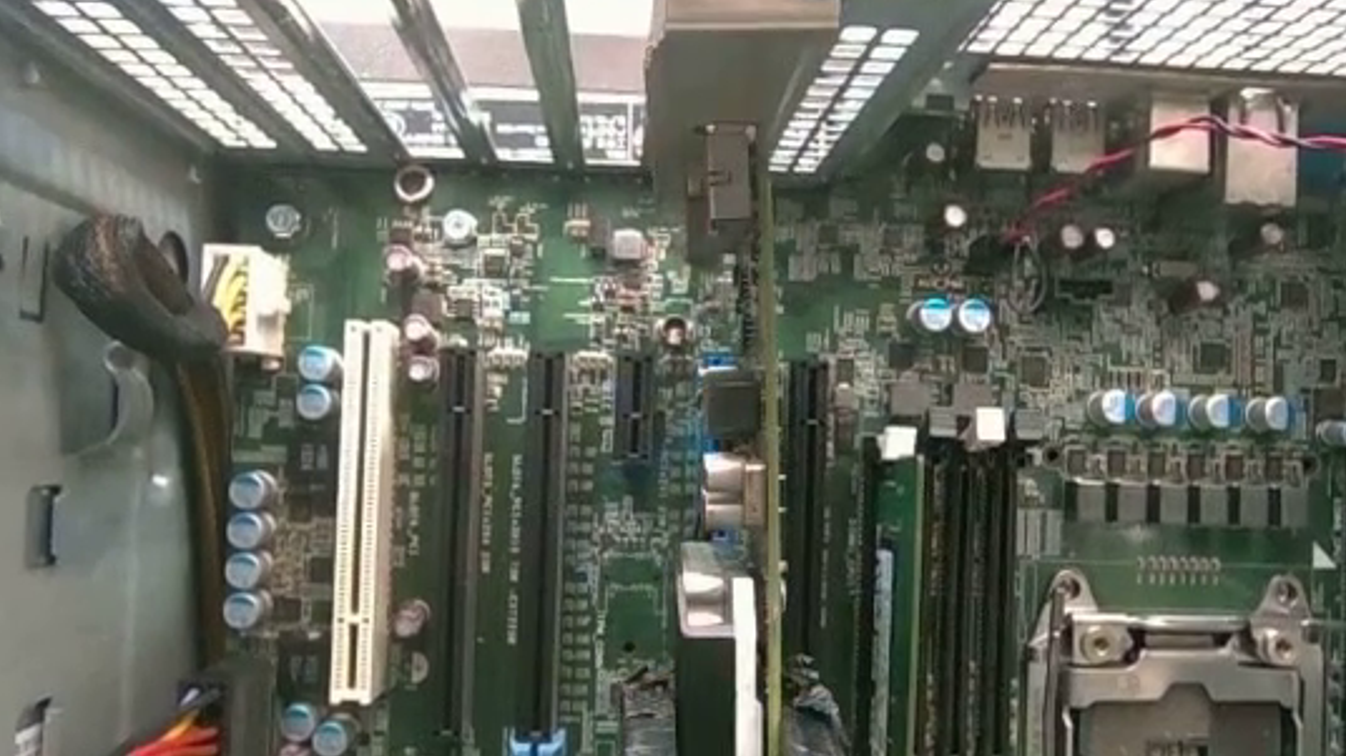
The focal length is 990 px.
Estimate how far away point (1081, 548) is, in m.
0.242
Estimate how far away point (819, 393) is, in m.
0.233
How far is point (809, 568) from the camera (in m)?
0.235
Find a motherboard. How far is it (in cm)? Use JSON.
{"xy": [1066, 430], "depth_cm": 24.3}
